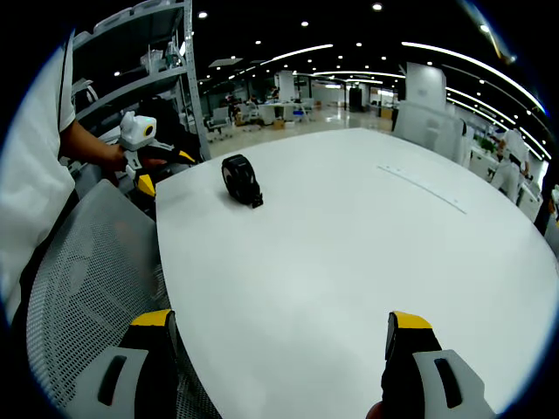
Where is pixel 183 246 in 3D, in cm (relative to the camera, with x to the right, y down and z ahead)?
(-16.5, 4.2, 27.8)

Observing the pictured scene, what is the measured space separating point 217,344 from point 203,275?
0.336 feet

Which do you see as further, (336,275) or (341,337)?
(336,275)

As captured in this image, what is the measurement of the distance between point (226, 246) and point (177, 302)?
0.369 ft

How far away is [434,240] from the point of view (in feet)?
0.733

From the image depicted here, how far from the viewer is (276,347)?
14.6 centimetres

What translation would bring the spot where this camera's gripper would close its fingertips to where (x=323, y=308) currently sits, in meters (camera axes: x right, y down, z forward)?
(0.039, 0.029, 0.050)

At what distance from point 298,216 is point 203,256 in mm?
166

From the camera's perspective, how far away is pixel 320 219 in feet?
0.989

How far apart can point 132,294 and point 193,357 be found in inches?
4.99

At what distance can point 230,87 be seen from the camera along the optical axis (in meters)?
4.682

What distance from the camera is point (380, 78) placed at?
12.773 ft

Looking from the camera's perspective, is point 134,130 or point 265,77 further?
point 265,77

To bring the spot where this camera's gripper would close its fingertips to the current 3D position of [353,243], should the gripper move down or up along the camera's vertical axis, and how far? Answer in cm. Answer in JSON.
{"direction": "up", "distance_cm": 3.0}

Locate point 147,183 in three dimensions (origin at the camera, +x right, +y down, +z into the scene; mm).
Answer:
(-239, -67, 260)

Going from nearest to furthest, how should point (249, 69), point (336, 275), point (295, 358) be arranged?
point (295, 358)
point (336, 275)
point (249, 69)

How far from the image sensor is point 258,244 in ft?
0.878

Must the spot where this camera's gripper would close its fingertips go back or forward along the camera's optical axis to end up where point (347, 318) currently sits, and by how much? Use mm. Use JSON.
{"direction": "forward", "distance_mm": 37}

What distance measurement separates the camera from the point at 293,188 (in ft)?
1.284

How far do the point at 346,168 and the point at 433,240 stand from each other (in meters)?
0.297

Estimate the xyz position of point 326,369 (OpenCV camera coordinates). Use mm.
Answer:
(40, 133, 123)

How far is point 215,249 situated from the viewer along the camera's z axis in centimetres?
26.7

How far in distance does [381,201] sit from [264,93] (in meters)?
6.463

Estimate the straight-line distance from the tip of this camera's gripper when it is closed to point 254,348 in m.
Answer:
0.070

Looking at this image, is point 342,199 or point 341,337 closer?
point 341,337

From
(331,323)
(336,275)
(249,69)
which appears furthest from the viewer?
(249,69)

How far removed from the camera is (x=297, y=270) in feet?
0.734
